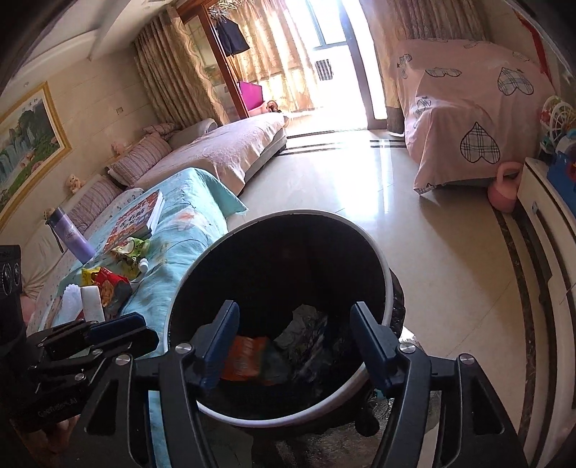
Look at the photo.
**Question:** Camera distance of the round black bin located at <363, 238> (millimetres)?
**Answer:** Roughly 174 millimetres.

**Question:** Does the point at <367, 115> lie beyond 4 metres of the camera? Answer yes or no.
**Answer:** No.

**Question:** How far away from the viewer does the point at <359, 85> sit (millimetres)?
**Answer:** Looks like 1532 millimetres.

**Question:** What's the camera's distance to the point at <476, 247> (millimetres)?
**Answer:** Looks like 644 millimetres.

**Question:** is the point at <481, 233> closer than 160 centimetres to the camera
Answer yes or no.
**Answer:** Yes.

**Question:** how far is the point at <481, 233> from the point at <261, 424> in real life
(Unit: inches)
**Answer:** Straight line: 39.6 inches.

